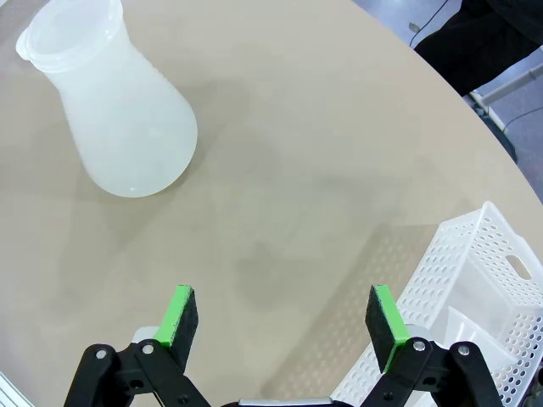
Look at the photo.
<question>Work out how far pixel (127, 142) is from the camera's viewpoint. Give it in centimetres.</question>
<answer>16.9 centimetres.</answer>
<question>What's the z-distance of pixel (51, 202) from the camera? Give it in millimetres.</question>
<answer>229 millimetres.</answer>
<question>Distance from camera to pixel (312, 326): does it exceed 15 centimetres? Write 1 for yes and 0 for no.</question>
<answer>1</answer>
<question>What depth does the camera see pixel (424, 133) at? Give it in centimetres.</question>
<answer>31.1 centimetres.</answer>
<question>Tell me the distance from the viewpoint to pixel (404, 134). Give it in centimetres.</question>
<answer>30.5 centimetres.</answer>
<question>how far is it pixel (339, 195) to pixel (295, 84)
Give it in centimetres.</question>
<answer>11.8 centimetres.</answer>
